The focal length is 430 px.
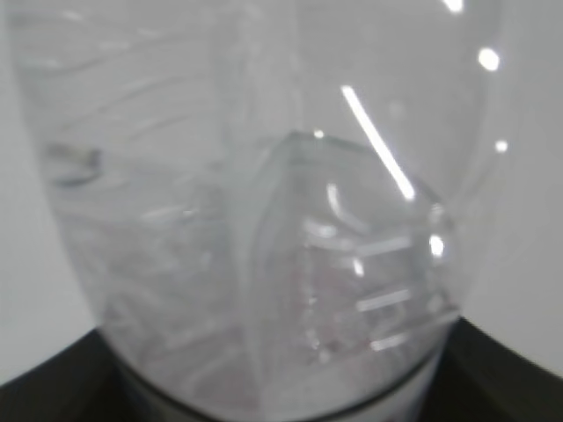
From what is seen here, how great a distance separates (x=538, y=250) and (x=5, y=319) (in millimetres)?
296

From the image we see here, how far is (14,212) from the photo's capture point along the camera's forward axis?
320 millimetres

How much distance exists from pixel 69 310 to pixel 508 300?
0.243m

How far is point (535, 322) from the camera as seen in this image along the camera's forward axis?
0.837 feet

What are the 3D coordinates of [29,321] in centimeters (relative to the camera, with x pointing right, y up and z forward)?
(-11.7, -5.8, 20.1)

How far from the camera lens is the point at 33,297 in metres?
0.200

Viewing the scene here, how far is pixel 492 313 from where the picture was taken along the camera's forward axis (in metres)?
0.260

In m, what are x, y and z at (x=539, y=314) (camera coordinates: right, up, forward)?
(0.151, -0.070, 0.256)

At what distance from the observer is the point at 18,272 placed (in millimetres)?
197

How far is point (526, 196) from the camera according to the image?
0.935 ft

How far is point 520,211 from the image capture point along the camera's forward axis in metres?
0.281

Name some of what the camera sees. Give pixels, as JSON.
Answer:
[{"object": "bottle", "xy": [265, 221]}]

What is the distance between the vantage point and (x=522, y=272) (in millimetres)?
266

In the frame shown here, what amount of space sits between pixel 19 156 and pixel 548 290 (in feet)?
1.222

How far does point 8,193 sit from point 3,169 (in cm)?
1.9
